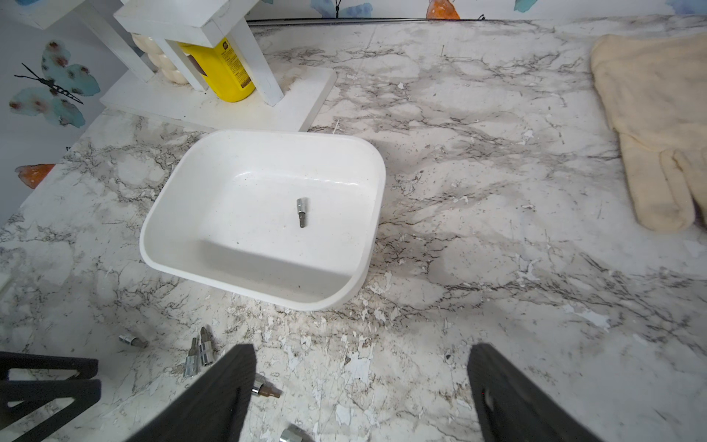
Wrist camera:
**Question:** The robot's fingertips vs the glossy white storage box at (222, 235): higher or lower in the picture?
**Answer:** Lower.

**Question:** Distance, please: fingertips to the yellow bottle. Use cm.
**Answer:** 38.5 cm.

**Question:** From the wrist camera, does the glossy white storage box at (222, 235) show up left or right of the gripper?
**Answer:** Left.

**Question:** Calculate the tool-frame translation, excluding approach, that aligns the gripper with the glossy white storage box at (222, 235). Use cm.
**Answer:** 16.9 cm left; 6.8 cm down.

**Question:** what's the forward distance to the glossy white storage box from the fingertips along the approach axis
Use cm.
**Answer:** 20.6 cm.

